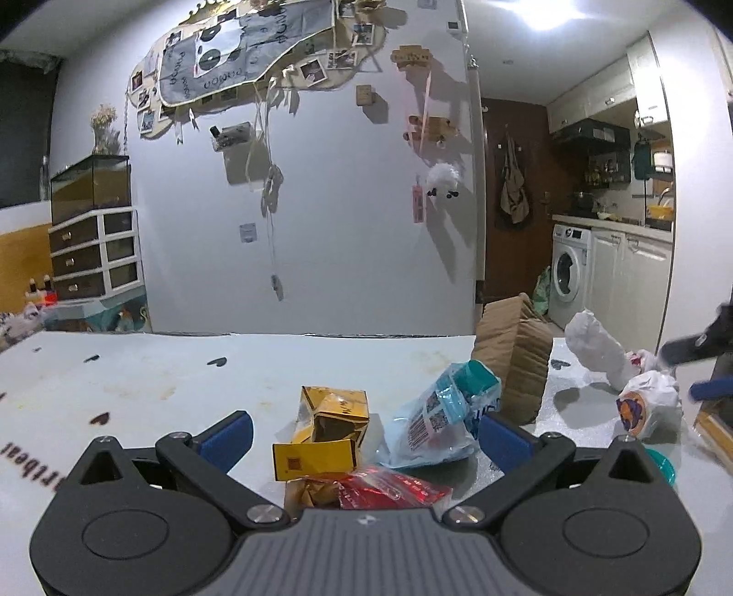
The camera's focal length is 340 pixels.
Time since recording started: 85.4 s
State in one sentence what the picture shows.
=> The picture shows a robot gripper in front of assorted crumpled packaging on a white table in a home.
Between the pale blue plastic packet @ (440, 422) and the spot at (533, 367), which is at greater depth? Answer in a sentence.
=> Checking the pale blue plastic packet @ (440, 422) against the spot at (533, 367), the farther from the camera turns out to be the spot at (533, 367).
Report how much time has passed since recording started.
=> 85.4 s have passed since recording started.
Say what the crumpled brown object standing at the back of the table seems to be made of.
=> It seems to be made of cardboard or thick brown paper.
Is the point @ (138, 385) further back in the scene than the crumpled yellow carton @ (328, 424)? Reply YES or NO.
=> YES
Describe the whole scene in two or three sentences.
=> A dark gripper with blue pads reaches over a white tabletop scattered with crumpled packaging. Behind it is a pale wall decorated with photos and a hanging banner. On the right, a kitchen area with white cabinets and a front-loading washing machine is visible.
